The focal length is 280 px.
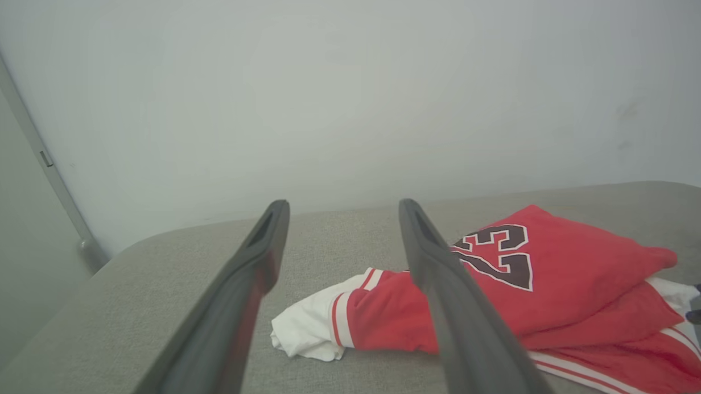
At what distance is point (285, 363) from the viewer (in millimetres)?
241

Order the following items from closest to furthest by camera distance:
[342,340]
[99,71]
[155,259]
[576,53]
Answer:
[342,340], [155,259], [99,71], [576,53]

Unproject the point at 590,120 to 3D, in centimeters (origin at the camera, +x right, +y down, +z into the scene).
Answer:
(59.1, -18.7, 65.4)

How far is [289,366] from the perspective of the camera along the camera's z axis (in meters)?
0.238

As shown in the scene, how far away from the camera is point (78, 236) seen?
64.2 centimetres

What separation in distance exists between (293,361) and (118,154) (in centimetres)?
62.4

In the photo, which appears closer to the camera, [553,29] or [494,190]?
[553,29]

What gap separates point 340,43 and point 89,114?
1.757 feet

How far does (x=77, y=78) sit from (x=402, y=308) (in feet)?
2.383

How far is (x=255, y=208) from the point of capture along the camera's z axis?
678 mm

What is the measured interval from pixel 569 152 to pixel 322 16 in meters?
0.674

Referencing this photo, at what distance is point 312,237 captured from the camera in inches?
16.20

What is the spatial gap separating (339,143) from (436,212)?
0.910ft

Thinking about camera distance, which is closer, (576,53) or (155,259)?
(155,259)

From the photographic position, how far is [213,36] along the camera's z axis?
0.513 metres

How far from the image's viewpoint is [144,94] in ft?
1.789

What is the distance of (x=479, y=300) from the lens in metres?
0.065

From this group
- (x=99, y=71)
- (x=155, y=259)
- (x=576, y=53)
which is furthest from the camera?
(x=576, y=53)

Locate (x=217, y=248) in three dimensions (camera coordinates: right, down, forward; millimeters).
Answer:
(-194, 75, 407)

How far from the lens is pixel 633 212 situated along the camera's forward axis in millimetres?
414

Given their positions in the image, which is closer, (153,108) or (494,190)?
(153,108)

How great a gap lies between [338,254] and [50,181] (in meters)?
0.677

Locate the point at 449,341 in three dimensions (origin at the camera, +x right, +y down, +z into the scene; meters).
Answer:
(0.022, 0.033, 0.063)
